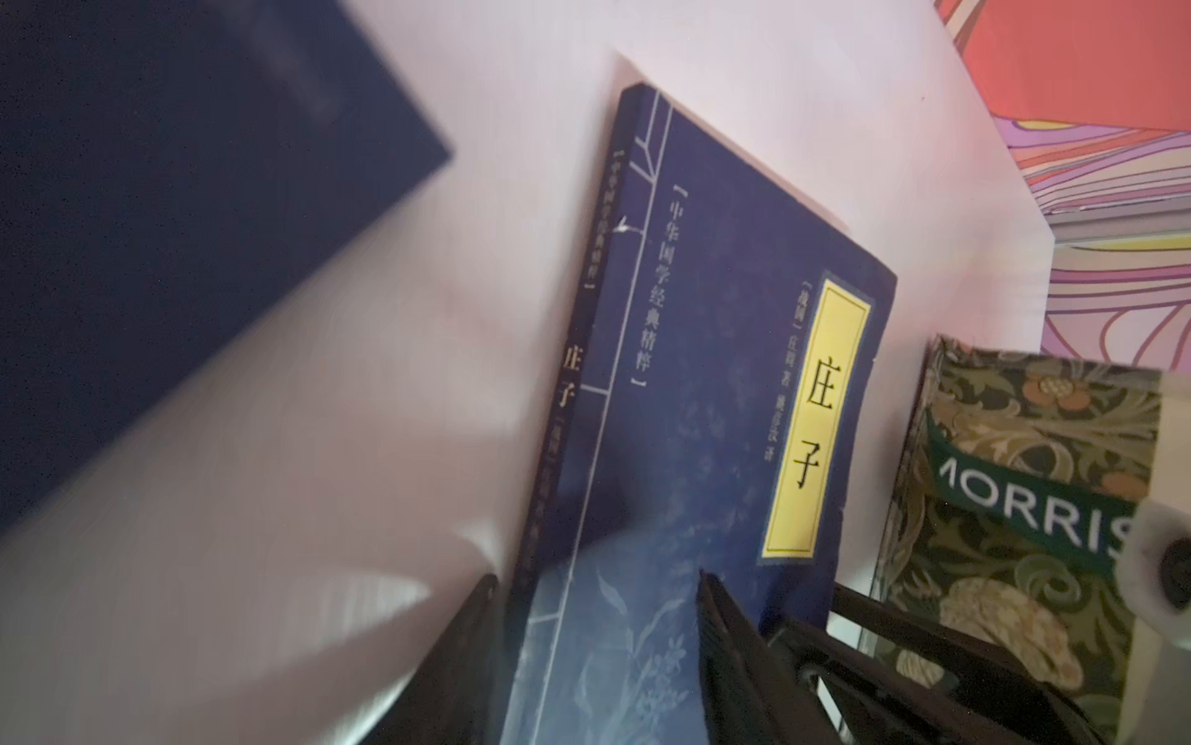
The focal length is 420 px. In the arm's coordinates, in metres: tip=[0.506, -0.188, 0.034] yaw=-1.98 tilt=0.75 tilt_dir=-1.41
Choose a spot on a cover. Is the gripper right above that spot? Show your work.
Cover: pixel (729, 316)
Where the gripper would land: (576, 584)
Gap right in the picture ≈ 0.050 m
Gap up in the picture ≈ 0.061 m
Picture right, in the arm's axes = (cos(yaw), sin(yaw)) = (cos(-1.98), sin(-1.98)) = (-0.398, -0.917)
Picture up, in the arm's axes = (-sin(yaw), cos(yaw)) = (0.917, -0.398)
Move = gap right · picture right + gap up · picture up = 0.050 · (-0.398, -0.917) + 0.061 · (0.917, -0.398) = (0.036, -0.070) m
Target = tip + move = (0.506, -0.188) + (0.036, -0.070) = (0.542, -0.258) m
Length of the move = √(0.036² + (-0.070)²) = 0.079 m
Lined up (within 0.02 m)? 0.079 ≥ 0.02, so no
